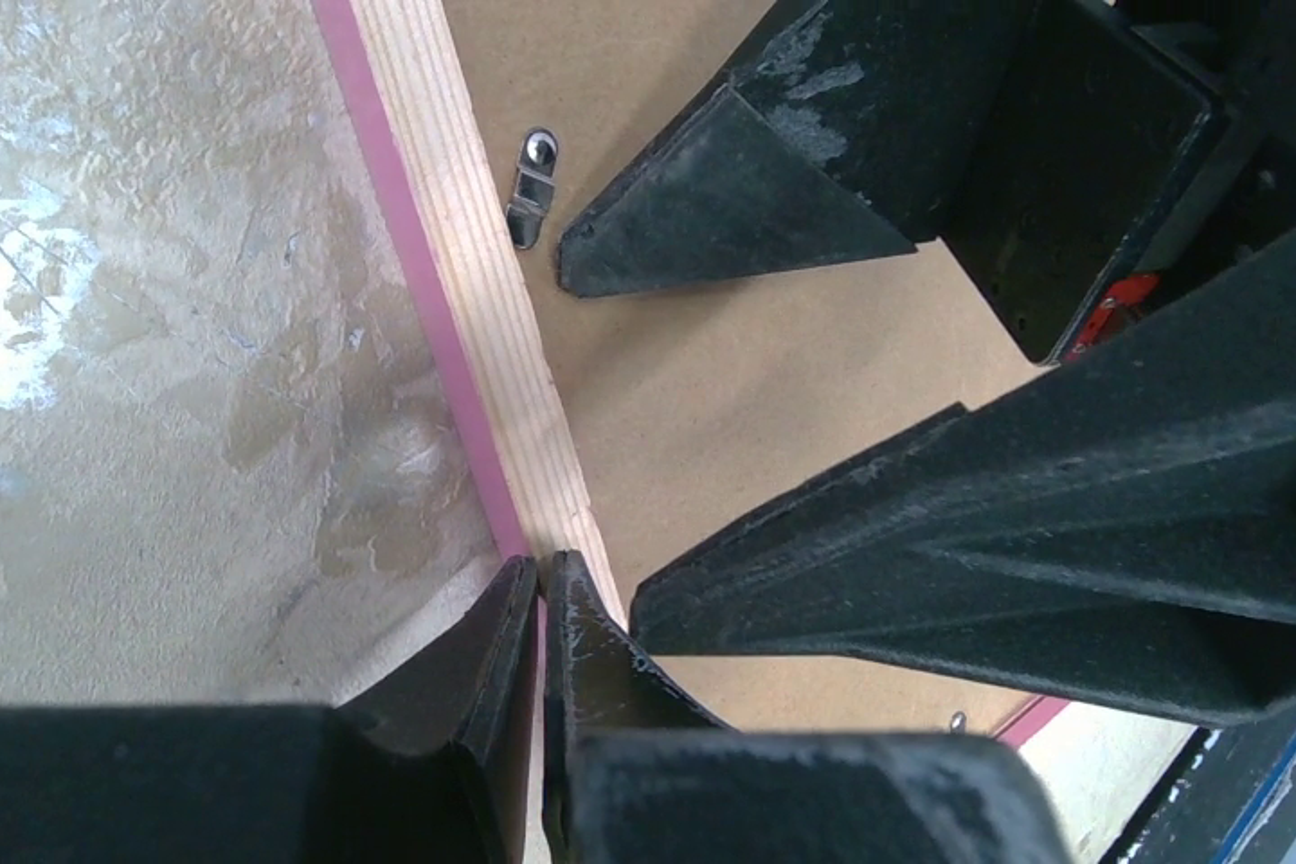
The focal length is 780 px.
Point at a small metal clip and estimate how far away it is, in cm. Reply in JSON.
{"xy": [530, 202], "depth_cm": 14.9}
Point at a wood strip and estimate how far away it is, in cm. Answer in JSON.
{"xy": [450, 220], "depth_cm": 13.7}
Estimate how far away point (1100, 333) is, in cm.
12.6
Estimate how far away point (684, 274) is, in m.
0.152
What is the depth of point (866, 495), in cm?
8.1
